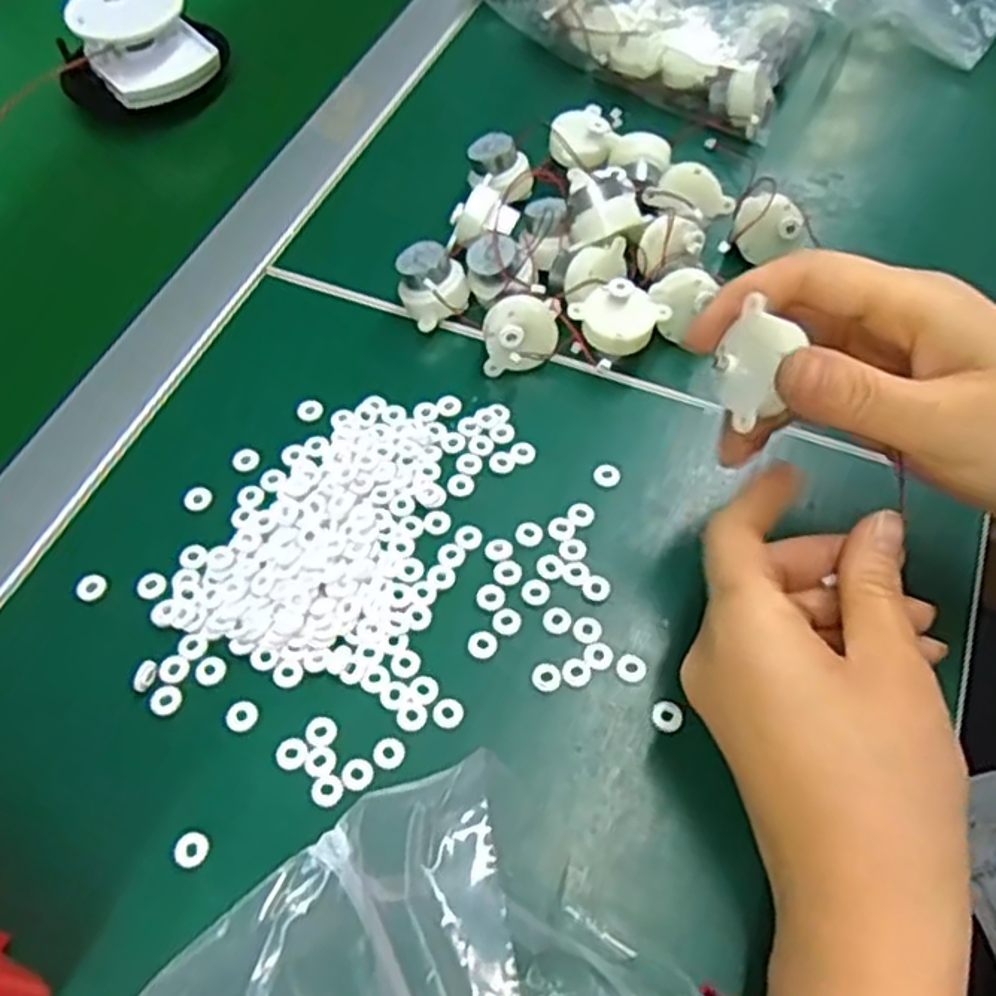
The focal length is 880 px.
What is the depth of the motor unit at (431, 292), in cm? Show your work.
Edge pixels: (408, 246), (450, 318)
Actual size ~ 3.9 cm
Size in the image = sqrt((450 - 408)**2 + (318 - 246)**2) = 83 px
Depth = focal length * actual size / size in the image = 880 * 3.9 / 83 = 41.3 cm
